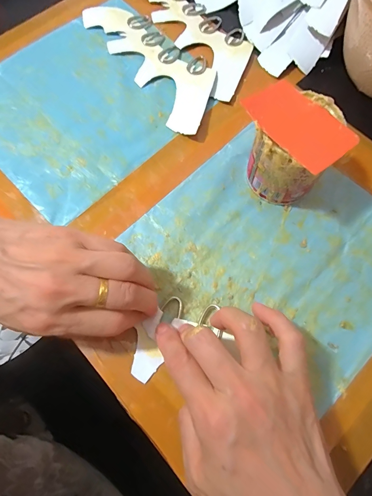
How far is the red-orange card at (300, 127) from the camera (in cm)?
23.0
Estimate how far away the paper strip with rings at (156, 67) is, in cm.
35.3
